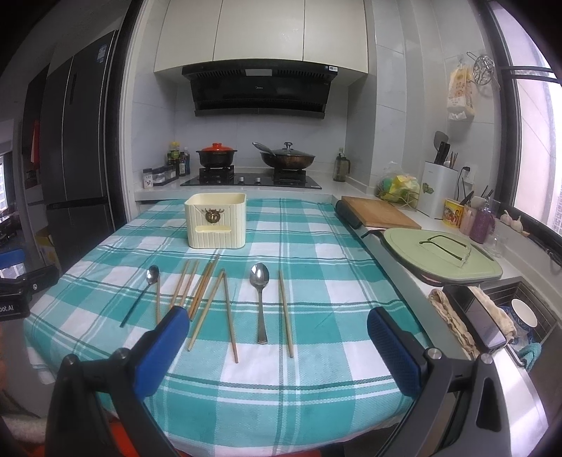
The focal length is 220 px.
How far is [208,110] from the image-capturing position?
1196 mm

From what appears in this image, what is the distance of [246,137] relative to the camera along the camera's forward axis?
136.6 centimetres

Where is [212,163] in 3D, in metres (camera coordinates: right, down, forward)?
(-0.367, -0.453, 1.129)

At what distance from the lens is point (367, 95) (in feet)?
3.024

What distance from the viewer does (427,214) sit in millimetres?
801

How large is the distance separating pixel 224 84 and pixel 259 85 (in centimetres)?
21.5

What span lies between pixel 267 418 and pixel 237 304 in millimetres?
215

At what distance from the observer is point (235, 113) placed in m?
1.278

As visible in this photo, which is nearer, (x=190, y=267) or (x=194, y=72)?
(x=190, y=267)

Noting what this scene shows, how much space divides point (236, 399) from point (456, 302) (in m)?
0.356

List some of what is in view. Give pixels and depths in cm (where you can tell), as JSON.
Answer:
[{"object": "sink", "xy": [540, 300]}, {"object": "wooden cutting board", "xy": [378, 211], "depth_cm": 70.1}, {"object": "cream utensil holder", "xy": [215, 220], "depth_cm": 52.5}, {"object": "green lidded pan", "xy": [443, 253], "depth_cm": 42.8}]

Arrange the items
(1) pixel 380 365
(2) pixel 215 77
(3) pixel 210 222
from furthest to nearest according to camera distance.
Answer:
1. (2) pixel 215 77
2. (3) pixel 210 222
3. (1) pixel 380 365

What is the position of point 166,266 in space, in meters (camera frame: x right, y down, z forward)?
(-0.263, 0.056, 0.465)

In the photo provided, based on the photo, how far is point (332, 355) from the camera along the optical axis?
27.9 cm

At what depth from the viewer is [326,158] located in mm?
1434

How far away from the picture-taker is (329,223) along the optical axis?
2.554ft

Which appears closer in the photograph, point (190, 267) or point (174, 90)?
point (190, 267)

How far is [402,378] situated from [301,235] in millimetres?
604
